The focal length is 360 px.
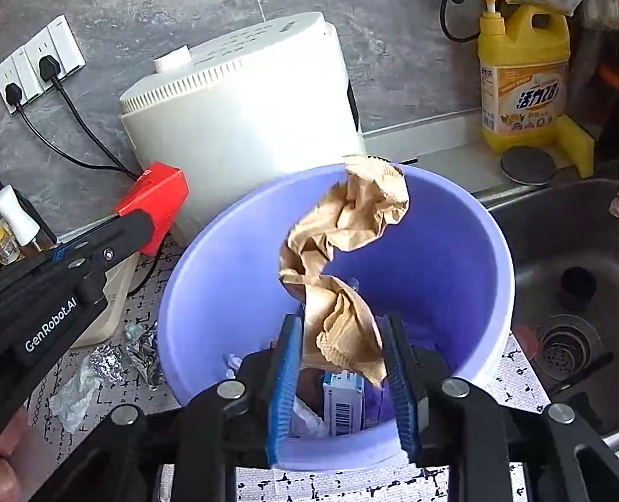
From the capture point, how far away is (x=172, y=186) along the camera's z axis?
18.6 centimetres

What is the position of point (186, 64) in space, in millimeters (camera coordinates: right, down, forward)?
(-112, -162, 272)

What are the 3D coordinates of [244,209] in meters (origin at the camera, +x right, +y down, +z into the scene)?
(-0.046, -0.028, 0.249)

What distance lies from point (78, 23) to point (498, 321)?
1.851ft

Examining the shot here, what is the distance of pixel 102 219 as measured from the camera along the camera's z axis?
56.6cm

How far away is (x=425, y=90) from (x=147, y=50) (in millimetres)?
395

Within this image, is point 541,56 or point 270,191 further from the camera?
point 541,56

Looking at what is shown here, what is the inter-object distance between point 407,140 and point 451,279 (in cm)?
33.3

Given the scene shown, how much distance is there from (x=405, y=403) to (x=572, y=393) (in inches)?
17.83

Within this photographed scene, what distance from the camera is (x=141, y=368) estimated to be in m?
0.37

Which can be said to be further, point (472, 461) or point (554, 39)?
point (554, 39)

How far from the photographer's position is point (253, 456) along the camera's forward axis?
0.07 metres

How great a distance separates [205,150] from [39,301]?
199 mm

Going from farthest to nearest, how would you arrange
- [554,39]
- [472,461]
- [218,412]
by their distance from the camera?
[554,39]
[218,412]
[472,461]

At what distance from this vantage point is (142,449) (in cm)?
6.7

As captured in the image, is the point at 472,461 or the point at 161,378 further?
the point at 161,378

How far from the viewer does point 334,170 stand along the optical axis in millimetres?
248

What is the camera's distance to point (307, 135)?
10.17 inches

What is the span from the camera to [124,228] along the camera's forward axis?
0.494ft

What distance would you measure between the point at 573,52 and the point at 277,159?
0.49m

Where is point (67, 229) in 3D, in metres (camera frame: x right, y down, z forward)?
(-0.464, -0.033, 0.573)

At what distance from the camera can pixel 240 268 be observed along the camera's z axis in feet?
0.85

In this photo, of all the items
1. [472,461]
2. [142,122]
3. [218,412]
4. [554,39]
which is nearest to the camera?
[472,461]
